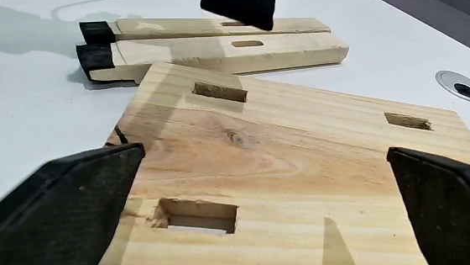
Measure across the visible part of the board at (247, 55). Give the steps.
Physical size ~ 23.6 cm
Edge pixels: (80, 64), (348, 50)
Size in the image = sqrt((348 - 80)**2 + (64 - 50)**2) = 268 px
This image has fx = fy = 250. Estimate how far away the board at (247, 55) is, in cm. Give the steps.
Distance = focal length * physical size / size in the image = 250 * 23.6 / 268 = 22.0 cm
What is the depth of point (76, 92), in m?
0.174
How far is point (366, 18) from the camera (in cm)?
39.1
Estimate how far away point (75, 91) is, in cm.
17.5
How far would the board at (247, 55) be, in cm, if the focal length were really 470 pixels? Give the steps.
Distance = focal length * physical size / size in the image = 470 * 23.6 / 268 = 41.4 cm
